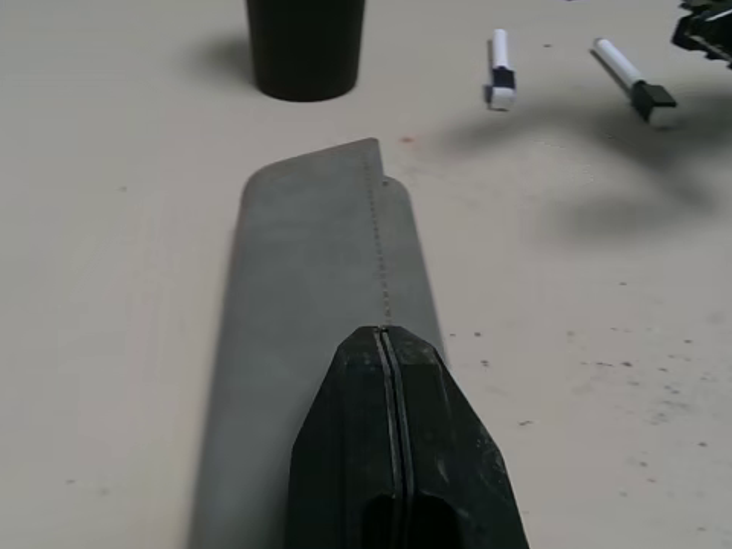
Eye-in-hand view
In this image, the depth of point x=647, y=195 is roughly 26.2 centimetres.
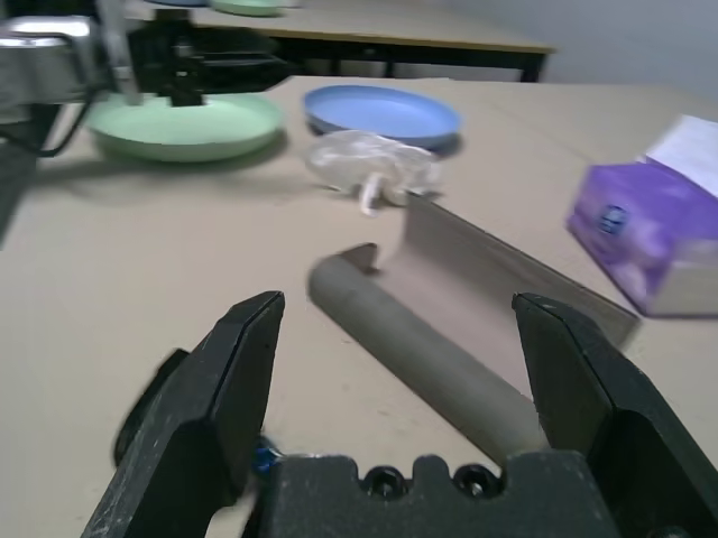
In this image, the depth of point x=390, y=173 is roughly 36.2 centimetres.
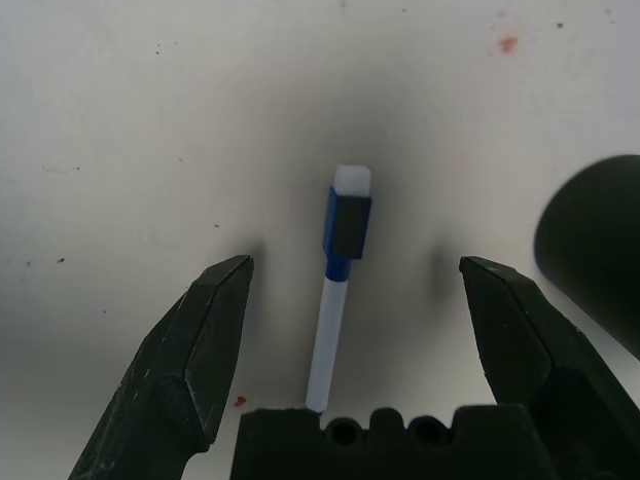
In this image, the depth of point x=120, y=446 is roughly 6.2 centimetres.
